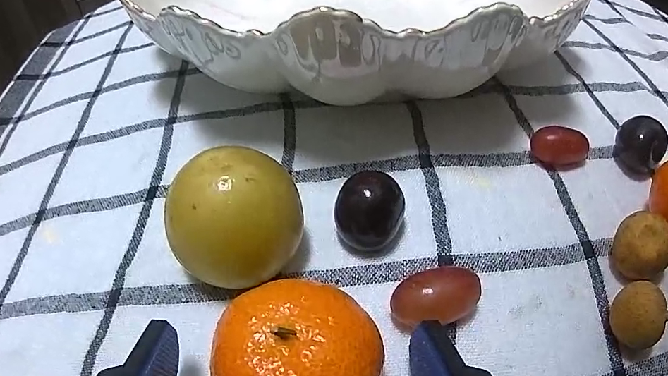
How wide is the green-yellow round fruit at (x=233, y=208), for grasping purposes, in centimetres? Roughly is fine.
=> The green-yellow round fruit at (x=233, y=208) is roughly 4 cm across.
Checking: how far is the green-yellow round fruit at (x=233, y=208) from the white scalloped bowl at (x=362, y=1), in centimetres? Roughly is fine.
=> A straight line from the green-yellow round fruit at (x=233, y=208) to the white scalloped bowl at (x=362, y=1) would be 23 cm long.
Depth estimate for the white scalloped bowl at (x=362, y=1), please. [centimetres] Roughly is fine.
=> The photo places the white scalloped bowl at (x=362, y=1) at a depth of 29 cm.
